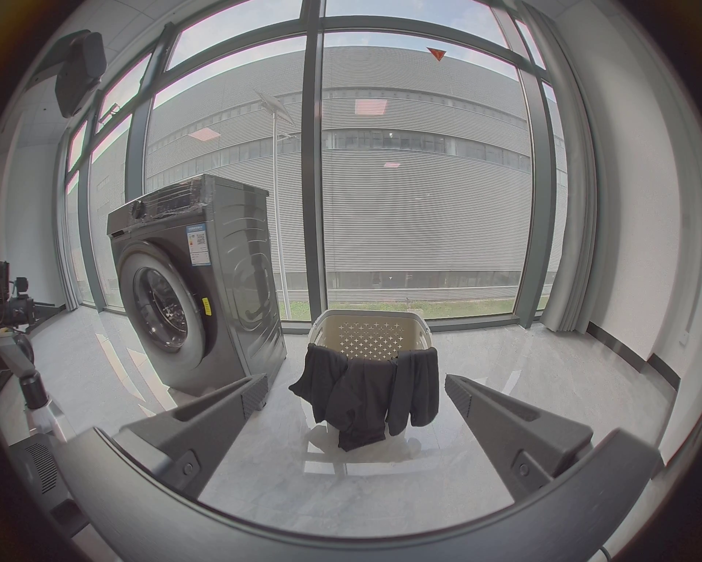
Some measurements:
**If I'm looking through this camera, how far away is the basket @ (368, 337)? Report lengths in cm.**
74.5

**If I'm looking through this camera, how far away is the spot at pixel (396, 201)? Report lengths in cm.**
97.4

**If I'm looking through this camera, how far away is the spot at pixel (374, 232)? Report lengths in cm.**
103.0

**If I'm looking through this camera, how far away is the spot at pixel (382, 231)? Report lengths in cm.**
102.9

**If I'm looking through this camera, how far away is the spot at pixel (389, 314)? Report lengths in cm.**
70.4

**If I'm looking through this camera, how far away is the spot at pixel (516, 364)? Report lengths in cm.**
77.1

